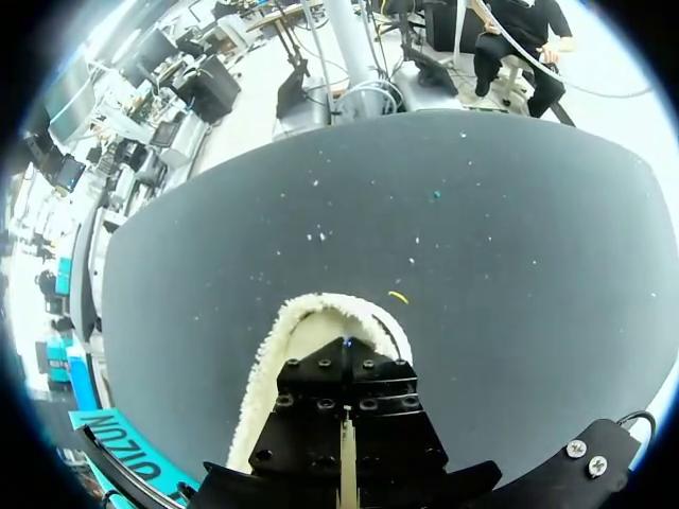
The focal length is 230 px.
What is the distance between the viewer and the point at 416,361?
121mm

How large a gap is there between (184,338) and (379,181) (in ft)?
0.743

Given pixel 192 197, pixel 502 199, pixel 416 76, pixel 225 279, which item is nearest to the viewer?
pixel 502 199

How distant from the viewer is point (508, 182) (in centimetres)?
12.7

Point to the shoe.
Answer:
(317, 318)

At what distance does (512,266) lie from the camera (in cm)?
11.6

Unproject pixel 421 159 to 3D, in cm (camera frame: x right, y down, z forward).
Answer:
(5.6, -7.5, 14.7)

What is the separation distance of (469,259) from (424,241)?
0.031 m

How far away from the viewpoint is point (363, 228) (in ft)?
0.480

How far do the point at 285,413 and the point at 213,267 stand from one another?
15.5 centimetres

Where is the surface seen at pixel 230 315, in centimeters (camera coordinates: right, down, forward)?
(-9.2, 4.3, 15.9)

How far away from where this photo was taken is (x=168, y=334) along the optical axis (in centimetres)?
17.7

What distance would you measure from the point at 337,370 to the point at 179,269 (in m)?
0.206

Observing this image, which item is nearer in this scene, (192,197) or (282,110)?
(192,197)

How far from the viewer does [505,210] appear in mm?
124

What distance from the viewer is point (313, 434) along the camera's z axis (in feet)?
0.172

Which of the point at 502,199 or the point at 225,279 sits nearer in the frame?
the point at 502,199

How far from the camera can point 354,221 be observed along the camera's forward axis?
5.86 inches
